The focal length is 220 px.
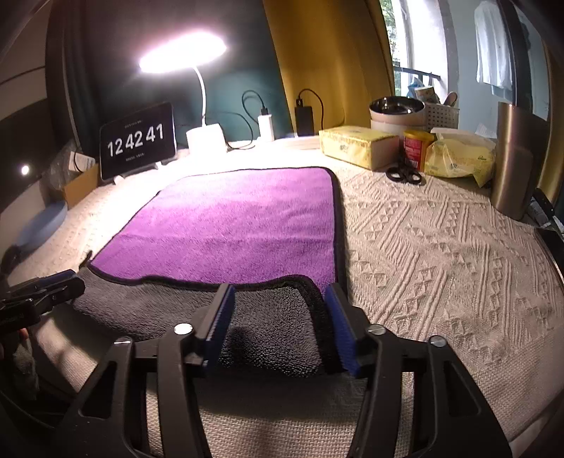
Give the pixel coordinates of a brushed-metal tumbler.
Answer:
(510, 165)

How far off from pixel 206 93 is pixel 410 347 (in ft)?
1.946

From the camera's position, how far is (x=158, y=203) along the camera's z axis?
0.307 meters

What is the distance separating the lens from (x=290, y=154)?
417 millimetres

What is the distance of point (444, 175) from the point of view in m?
0.254

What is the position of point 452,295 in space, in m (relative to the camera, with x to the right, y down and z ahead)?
(0.132, 0.049, 0.120)

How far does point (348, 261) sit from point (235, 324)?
10.4 cm

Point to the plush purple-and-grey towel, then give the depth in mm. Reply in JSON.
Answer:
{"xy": [229, 218], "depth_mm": 239}

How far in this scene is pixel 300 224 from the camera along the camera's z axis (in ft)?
0.700

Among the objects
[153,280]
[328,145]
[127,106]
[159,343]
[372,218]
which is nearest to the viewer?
[159,343]

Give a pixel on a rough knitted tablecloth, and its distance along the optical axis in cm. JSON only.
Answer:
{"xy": [440, 246], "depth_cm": 16.2}

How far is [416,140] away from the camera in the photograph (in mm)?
276

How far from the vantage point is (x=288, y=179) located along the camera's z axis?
12.20 inches

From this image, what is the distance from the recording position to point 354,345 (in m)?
0.068

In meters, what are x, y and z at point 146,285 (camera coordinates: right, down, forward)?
(-0.118, 0.049, 0.162)

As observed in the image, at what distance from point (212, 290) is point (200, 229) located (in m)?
0.097

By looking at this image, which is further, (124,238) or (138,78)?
(138,78)

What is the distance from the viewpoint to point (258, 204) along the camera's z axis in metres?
0.256

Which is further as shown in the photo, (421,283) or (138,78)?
(138,78)

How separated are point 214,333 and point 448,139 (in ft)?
1.259
